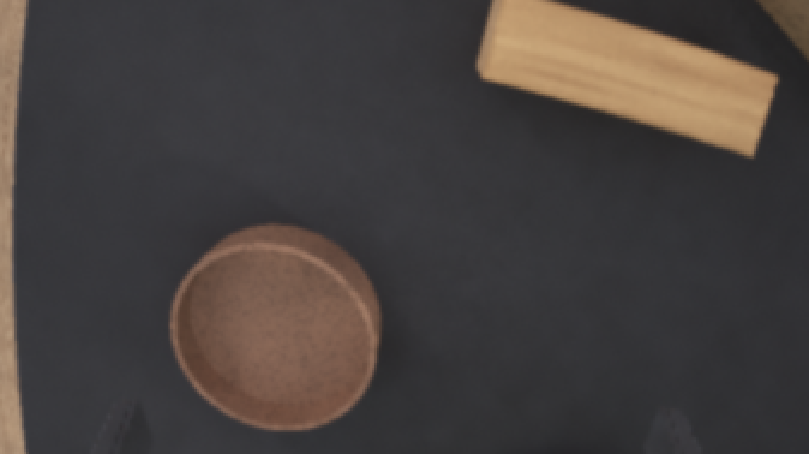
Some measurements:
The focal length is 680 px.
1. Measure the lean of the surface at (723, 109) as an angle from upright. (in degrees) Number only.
90
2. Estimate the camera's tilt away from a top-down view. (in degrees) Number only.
19
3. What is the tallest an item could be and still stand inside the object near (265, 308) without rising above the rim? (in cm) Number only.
1.1
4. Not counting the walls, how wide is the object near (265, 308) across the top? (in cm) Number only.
5.1
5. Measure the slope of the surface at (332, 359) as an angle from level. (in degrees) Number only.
0
